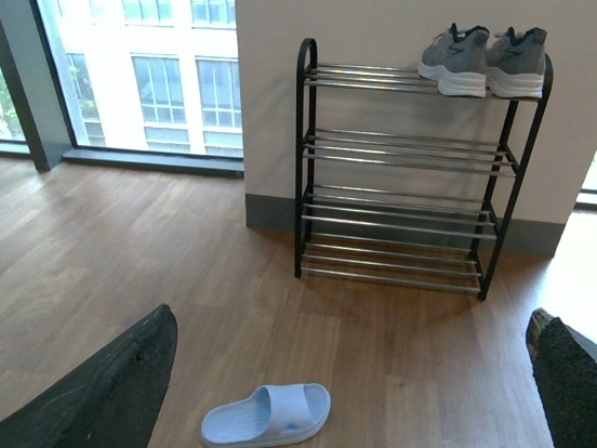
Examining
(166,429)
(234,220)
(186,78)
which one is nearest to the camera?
(166,429)

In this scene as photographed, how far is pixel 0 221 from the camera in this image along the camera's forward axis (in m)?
1.304

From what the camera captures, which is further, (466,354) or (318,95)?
(318,95)

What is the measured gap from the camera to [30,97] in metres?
1.521

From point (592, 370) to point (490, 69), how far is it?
0.754 metres

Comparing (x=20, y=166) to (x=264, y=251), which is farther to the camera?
(x=20, y=166)

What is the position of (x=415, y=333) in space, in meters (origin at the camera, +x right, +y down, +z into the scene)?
(0.244, 0.228, 0.887)

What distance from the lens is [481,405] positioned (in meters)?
0.750

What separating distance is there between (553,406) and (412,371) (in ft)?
2.568

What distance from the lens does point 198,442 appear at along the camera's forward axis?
2.313 feet

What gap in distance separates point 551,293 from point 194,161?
121.0 centimetres

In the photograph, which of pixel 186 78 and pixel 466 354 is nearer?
pixel 466 354

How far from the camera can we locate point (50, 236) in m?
1.224

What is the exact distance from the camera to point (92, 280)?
3.463ft

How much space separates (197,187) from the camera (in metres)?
1.466

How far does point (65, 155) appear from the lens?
167.9 cm

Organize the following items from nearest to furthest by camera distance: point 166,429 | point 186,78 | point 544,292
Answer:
point 166,429 → point 544,292 → point 186,78

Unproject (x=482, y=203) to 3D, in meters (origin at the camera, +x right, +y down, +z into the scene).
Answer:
(0.493, -0.053, 1.141)

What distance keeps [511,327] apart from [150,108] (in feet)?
4.777

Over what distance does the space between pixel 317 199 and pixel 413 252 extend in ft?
0.976

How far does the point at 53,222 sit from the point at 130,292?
0.466 meters

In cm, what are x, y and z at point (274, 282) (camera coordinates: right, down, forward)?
(-5.7, 14.1, 103.4)

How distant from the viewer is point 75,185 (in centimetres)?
149.4
